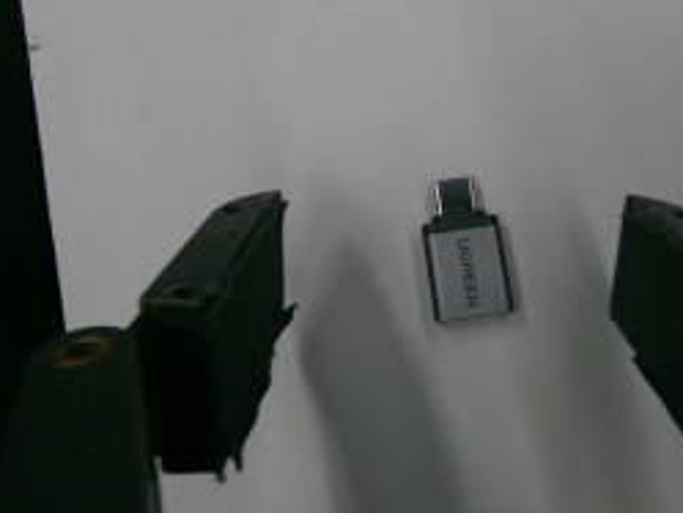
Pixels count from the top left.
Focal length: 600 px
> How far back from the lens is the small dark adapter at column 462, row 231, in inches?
The camera is 4.4 in from the small dark adapter at column 462, row 231.
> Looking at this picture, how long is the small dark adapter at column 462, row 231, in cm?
I'd guess 2.7 cm.
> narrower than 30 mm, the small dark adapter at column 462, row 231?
Yes
